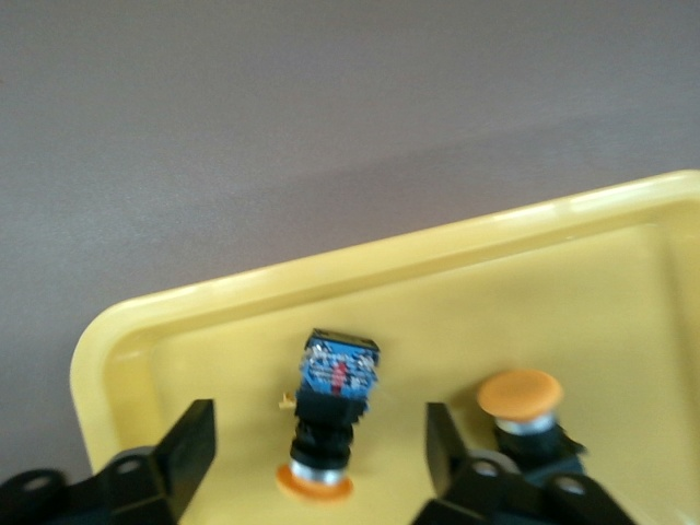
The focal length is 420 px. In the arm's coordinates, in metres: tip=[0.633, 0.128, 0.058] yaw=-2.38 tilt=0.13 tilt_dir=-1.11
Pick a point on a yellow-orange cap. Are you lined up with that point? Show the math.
Yellow-orange cap: at (518, 396)
Going straight down, the gripper lands at: (326, 393)
Offset right in the picture ≈ 0.094 m
Offset up in the picture ≈ -0.006 m
Picture right, in the arm's axes = (cos(yaw), sin(yaw)) = (cos(-2.38), sin(-2.38)) = (-0.724, -0.690)
Picture up, in the arm's axes = (-sin(yaw), cos(yaw)) = (0.690, -0.724)
Move = offset right × picture right + offset up × picture up = 0.094 × (-0.724, -0.690) + (-0.006) × (0.690, -0.724) = (-0.072, -0.061) m
New position = tip + move = (0.633, 0.128) + (-0.072, -0.061) = (0.561, 0.067) m
Distance to move = √((-0.072)² + (-0.061)²) = 0.094 m
Lined up (within 0.02 m)? 0.094 ≥ 0.02, so no
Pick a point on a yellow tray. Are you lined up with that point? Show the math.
Yellow tray: at (576, 287)
Going straight down, the gripper lands at: (326, 393)
Offset right in the picture ≈ 0.135 m
Offset up in the picture ≈ 0.046 m
Picture right, in the arm's axes = (cos(yaw), sin(yaw)) = (cos(-2.38), sin(-2.38)) = (-0.724, -0.690)
Picture up, in the arm's axes = (-sin(yaw), cos(yaw)) = (0.690, -0.724)
Move = offset right × picture right + offset up × picture up = 0.135 × (-0.724, -0.690) + 0.046 × (0.690, -0.724) = (-0.066, -0.126) m
New position = tip + move = (0.633, 0.128) + (-0.066, -0.126) = (0.567, 0.002) m
Distance to move = √((-0.066)² + (-0.126)²) = 0.142 m
Lined up (within 0.02 m)? 0.142 ≥ 0.02, so no
